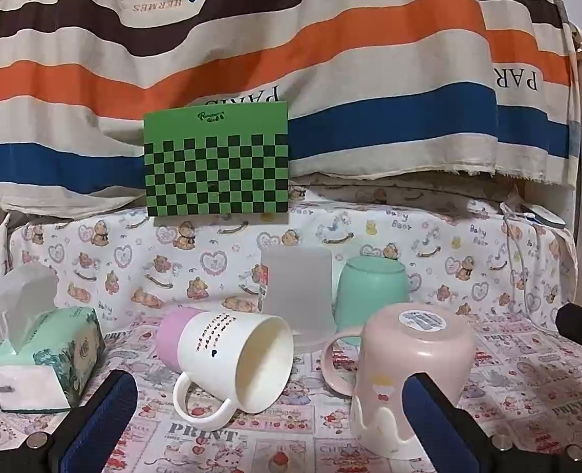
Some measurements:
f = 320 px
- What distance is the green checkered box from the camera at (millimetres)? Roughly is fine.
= 353
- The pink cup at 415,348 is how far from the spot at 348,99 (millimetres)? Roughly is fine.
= 342
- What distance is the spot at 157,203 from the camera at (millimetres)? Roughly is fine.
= 361
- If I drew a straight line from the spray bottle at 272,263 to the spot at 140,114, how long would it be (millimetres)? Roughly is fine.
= not in this picture
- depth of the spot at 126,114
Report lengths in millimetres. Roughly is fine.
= 404
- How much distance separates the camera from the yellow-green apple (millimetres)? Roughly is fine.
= can't see any yellow-green apple
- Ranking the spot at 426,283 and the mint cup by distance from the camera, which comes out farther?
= spot at 426,283
